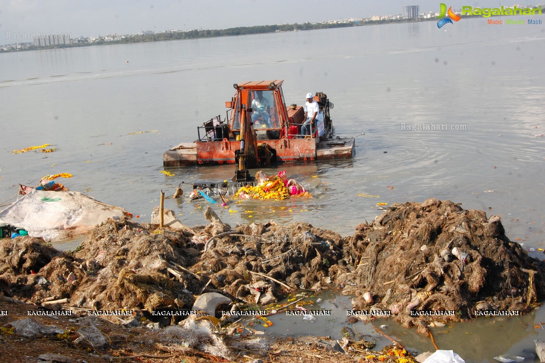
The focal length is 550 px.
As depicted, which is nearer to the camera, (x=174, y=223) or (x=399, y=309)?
(x=399, y=309)

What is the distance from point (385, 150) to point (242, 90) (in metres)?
4.81

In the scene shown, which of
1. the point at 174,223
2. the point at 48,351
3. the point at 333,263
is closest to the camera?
the point at 48,351

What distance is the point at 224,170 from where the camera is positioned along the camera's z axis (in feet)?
50.6

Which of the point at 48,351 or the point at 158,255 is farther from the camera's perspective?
the point at 158,255

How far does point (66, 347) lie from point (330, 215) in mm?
6572

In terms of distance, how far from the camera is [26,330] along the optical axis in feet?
19.7

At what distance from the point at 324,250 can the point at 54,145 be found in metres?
15.9

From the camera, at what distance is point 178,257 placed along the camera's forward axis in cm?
849

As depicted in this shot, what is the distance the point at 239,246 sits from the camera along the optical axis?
8930 millimetres

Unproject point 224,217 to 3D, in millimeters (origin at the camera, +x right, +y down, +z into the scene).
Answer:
(-1043, 764, 11797)

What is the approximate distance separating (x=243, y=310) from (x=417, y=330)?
2314mm

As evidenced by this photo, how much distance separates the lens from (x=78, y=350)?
5.70 metres

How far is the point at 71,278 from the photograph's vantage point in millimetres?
8133

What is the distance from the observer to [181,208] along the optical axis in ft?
41.3

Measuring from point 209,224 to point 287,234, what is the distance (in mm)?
1605

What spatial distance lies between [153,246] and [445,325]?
4376mm

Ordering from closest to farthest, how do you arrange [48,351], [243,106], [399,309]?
1. [48,351]
2. [399,309]
3. [243,106]

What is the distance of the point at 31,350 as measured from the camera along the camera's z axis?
5473 mm

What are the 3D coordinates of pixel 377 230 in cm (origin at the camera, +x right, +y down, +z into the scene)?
(166, 78, 866)

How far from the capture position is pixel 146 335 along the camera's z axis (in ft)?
20.7

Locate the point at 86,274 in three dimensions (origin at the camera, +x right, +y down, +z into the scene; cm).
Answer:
(-281, 140, 827)
